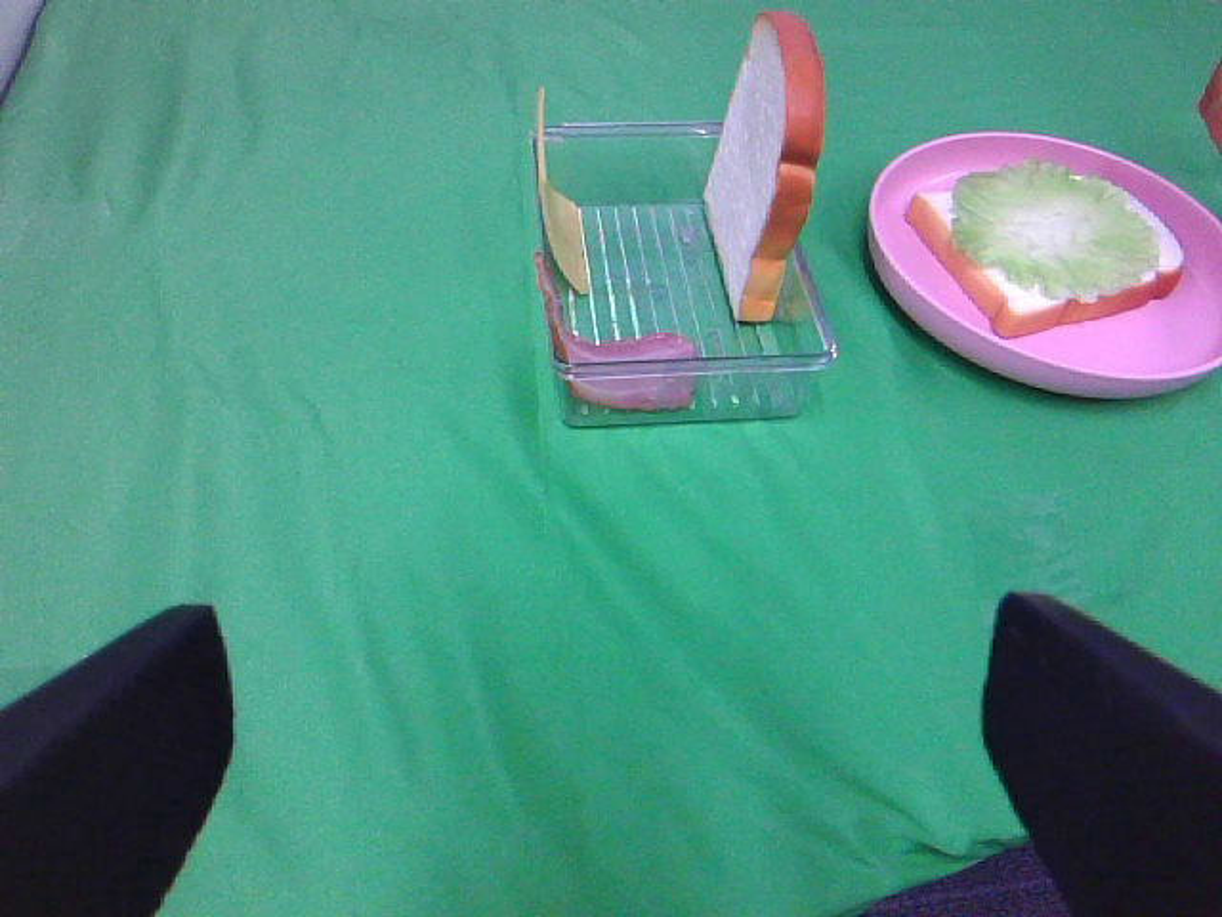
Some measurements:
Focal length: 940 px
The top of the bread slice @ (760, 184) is 136 mm above the table.
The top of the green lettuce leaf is 33 mm above the table.
